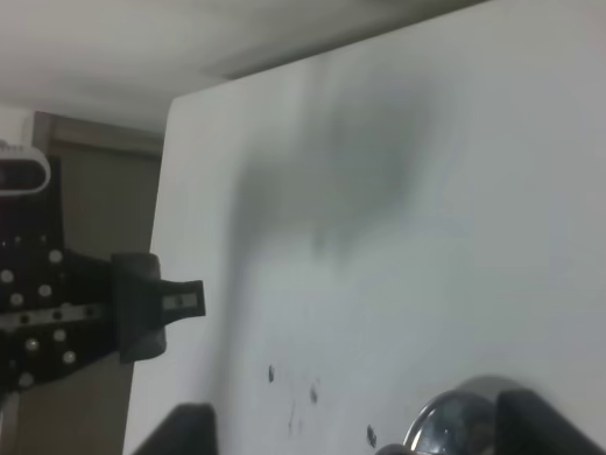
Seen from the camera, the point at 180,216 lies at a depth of 752 millimeters.
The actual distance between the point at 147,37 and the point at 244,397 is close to 275 millimeters.
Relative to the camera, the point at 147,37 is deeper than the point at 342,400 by 154 millimeters.
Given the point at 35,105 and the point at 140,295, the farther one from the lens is the point at 35,105.
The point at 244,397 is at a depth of 516 millimeters.
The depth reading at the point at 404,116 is 366 millimeters.
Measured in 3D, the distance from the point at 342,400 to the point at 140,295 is 127 millimeters.
